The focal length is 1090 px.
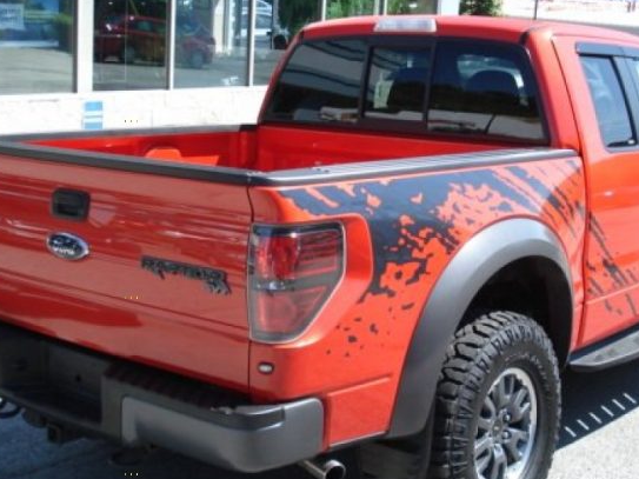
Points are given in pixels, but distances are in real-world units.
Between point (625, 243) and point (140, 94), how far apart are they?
9815 mm

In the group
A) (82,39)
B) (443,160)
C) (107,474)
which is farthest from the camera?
(82,39)

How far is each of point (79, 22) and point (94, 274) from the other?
987cm

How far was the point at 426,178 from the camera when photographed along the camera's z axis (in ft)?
11.8

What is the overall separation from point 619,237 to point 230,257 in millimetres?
2169

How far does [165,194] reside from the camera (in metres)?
3.29

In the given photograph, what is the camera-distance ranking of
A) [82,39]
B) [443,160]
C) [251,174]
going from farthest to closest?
[82,39]
[443,160]
[251,174]

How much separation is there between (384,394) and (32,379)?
1249 mm

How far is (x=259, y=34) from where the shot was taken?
51.3 ft

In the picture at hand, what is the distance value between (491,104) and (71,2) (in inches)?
357

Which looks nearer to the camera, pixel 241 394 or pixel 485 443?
pixel 241 394

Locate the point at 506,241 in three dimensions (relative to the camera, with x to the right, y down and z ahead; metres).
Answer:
(0.66, 0.01, 3.82)

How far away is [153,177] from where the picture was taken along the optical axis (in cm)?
331

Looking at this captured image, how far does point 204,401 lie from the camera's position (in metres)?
3.21

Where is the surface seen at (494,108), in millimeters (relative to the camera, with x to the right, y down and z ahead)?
(764, -569, 4704)

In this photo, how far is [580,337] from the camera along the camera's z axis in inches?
178

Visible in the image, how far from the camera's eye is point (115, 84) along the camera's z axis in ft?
44.0

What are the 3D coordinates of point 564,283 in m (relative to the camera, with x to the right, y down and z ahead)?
(0.96, 0.17, 4.24)

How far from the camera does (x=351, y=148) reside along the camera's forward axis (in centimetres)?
506

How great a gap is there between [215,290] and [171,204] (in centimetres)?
30

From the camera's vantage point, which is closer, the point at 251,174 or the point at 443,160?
the point at 251,174

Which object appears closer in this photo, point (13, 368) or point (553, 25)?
point (13, 368)

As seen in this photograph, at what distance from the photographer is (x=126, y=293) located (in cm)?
345
